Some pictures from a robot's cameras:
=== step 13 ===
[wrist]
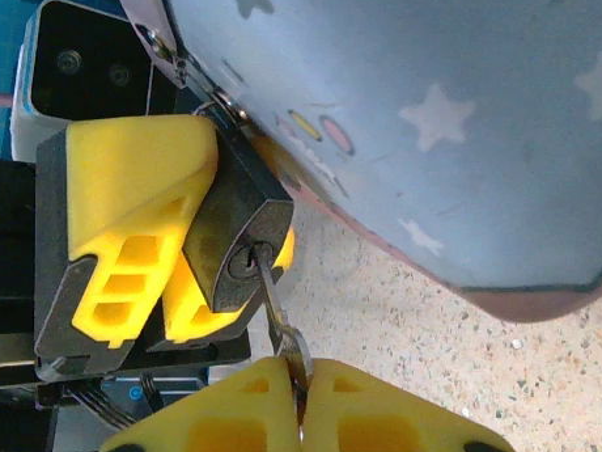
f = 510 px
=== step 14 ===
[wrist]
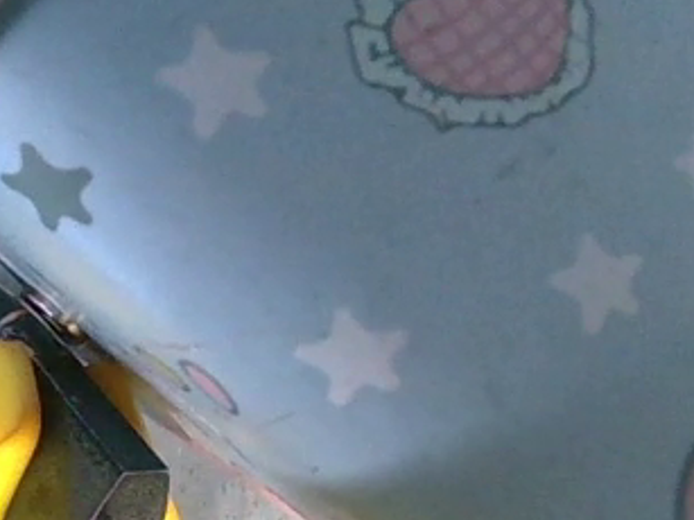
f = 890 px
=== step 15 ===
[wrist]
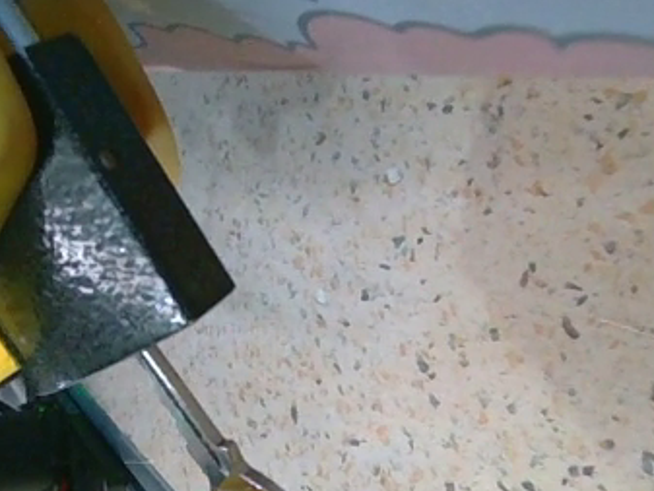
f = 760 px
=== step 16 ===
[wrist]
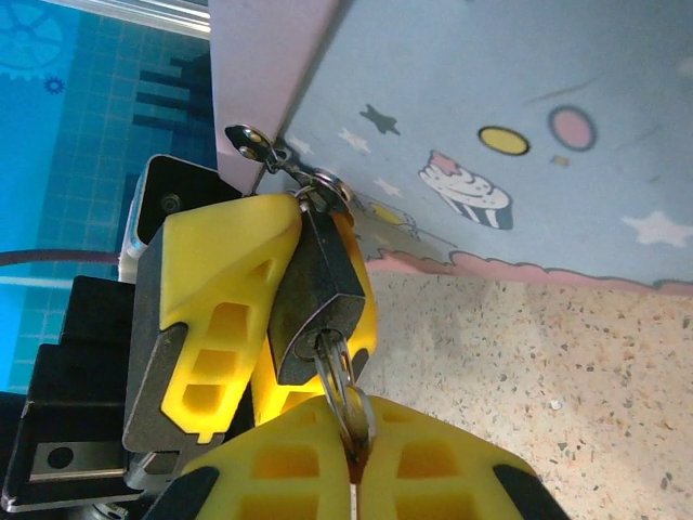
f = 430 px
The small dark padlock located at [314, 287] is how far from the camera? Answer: 91 mm
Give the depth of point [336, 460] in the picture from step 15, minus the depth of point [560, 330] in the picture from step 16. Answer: 33 mm
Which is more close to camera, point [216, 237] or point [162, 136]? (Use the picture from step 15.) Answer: point [162, 136]
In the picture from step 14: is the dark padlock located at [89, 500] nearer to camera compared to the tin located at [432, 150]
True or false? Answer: false
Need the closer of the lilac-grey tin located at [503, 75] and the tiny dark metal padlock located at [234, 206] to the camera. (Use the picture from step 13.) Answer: the lilac-grey tin
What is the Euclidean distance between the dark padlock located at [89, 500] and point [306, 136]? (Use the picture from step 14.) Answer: 70 mm
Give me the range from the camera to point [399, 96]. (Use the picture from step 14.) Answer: 57 mm
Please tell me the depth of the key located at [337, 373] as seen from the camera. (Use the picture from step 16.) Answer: 88 mm
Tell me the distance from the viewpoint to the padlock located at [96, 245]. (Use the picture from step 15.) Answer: 69 mm
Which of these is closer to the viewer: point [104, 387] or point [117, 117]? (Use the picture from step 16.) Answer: point [104, 387]
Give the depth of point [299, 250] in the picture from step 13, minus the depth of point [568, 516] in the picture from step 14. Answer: 347 mm
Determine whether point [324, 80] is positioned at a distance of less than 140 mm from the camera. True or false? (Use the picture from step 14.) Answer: true
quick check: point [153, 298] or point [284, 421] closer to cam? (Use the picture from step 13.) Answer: point [284, 421]
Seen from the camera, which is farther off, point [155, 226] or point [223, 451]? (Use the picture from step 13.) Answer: point [155, 226]
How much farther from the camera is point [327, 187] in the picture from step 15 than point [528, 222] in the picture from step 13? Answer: 129 mm
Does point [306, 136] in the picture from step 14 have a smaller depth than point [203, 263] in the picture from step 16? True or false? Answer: true
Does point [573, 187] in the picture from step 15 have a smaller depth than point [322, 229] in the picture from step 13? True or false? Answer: true
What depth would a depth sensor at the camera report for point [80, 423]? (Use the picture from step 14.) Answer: 110 mm
